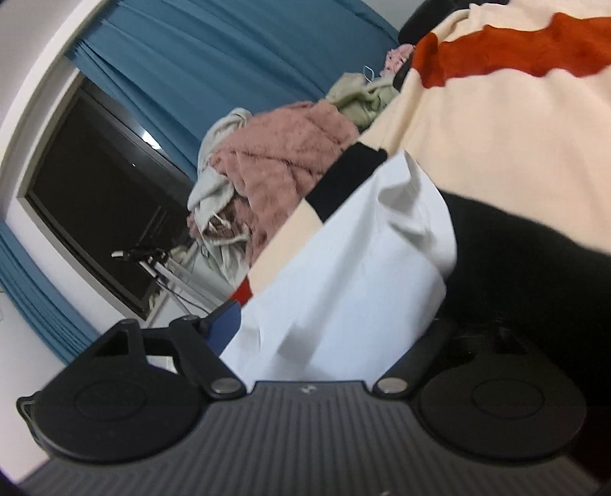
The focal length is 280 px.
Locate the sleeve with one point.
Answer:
[363, 260]

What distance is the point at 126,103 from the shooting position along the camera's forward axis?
1182 millimetres

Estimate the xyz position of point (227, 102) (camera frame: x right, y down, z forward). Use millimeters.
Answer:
(-425, -685, 1289)

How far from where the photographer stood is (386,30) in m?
1.315

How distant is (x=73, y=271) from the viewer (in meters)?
1.367

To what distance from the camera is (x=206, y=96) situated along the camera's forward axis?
4.139 feet

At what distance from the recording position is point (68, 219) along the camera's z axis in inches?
54.59

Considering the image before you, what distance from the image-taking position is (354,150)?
1.015 ft

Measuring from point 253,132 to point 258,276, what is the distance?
69.9 centimetres

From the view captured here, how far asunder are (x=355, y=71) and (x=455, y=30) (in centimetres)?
123.1

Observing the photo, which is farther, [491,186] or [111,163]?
[111,163]

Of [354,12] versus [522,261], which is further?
[354,12]

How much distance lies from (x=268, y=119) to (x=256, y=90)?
20.50 inches

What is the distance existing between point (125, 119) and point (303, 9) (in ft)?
4.088

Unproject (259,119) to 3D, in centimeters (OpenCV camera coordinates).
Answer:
(-18.5, -42.8, 96.1)

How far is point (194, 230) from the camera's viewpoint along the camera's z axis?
43.91 inches

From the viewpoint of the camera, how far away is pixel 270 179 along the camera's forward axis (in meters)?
0.815

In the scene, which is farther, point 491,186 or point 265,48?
point 265,48
